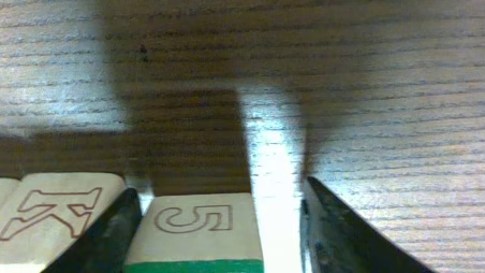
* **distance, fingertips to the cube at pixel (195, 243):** 1.5 cm
